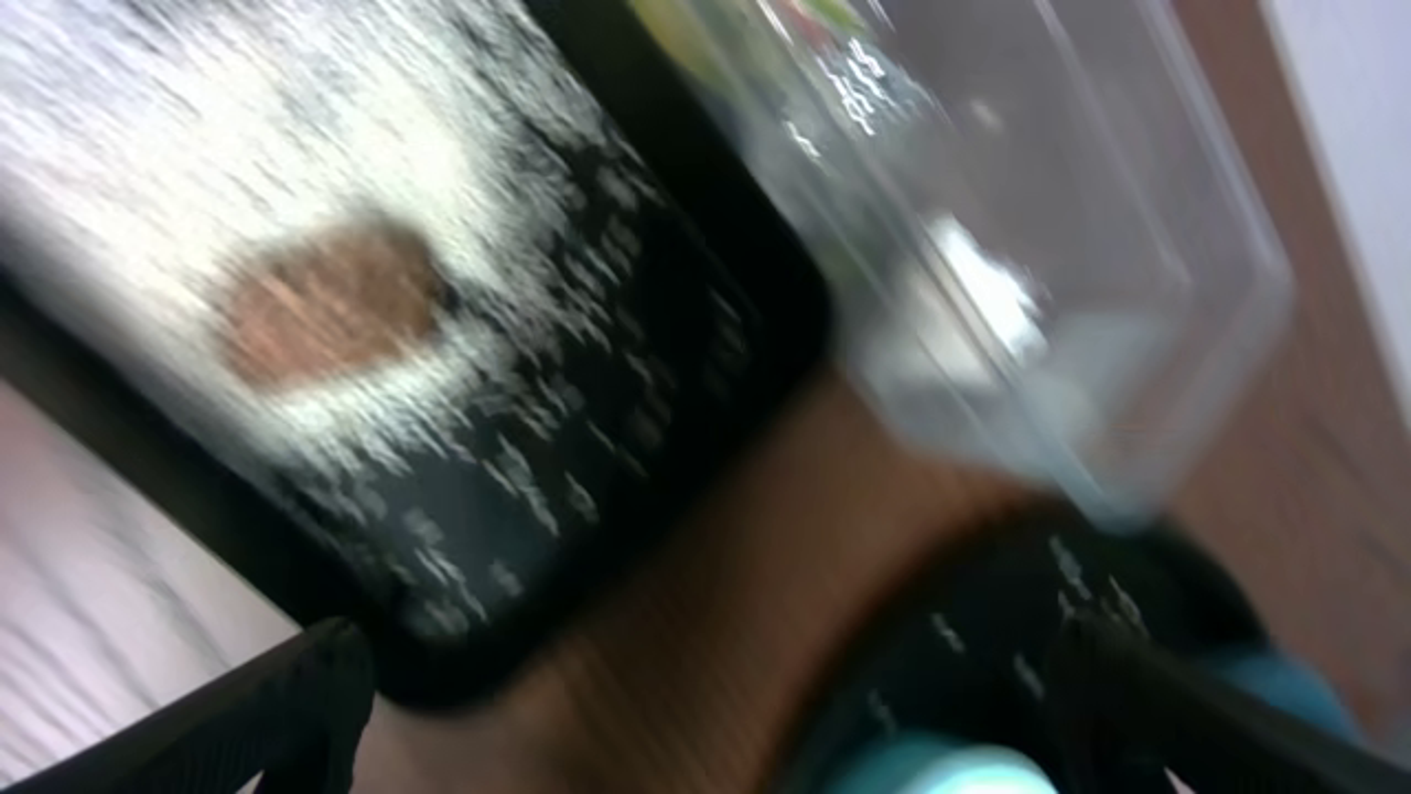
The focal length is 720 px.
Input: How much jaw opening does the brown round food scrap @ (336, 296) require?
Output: Roughly 43 millimeters.
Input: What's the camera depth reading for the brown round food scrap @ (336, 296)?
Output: Roughly 221 millimeters.
